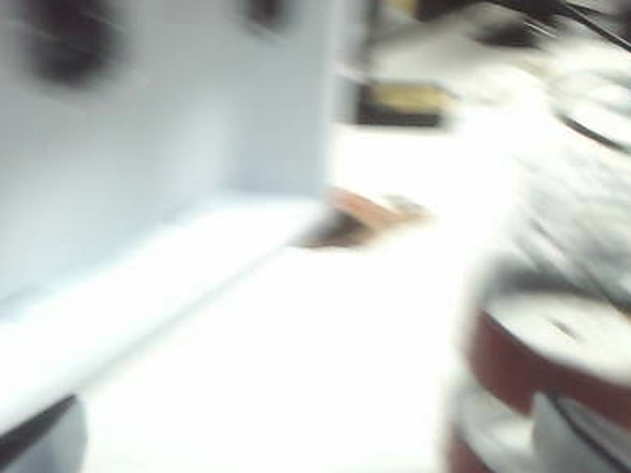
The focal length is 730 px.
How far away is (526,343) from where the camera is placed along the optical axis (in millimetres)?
179

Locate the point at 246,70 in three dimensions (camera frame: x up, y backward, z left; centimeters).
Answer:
(8.8, -38.5, 3.7)

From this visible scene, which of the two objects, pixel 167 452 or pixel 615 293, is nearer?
pixel 615 293

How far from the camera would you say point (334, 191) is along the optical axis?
0.469m

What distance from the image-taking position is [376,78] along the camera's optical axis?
607 millimetres

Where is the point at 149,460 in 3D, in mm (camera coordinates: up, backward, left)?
(-88, -286, 65)

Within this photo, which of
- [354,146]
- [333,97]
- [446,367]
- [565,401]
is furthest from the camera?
[354,146]

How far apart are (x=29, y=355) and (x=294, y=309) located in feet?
0.409

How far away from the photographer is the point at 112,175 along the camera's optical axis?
334mm

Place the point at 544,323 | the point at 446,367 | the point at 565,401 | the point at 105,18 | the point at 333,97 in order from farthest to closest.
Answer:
1. the point at 333,97
2. the point at 446,367
3. the point at 105,18
4. the point at 544,323
5. the point at 565,401

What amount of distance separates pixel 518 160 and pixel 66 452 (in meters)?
0.424

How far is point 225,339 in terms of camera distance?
0.346 m

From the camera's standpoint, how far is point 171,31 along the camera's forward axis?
1.052 feet

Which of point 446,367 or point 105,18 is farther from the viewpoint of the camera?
point 446,367

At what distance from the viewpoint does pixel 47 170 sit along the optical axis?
29.8cm

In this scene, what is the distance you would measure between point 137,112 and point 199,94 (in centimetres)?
4.2

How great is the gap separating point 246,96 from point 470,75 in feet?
1.006

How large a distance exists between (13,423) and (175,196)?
14.4 centimetres

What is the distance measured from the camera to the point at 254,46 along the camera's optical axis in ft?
1.243

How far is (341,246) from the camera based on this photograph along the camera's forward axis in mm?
412

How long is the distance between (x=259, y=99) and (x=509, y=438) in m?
0.256

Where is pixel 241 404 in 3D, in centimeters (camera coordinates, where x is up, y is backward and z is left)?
(-7.1, -31.0, 3.2)

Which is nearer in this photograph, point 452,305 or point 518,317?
point 518,317
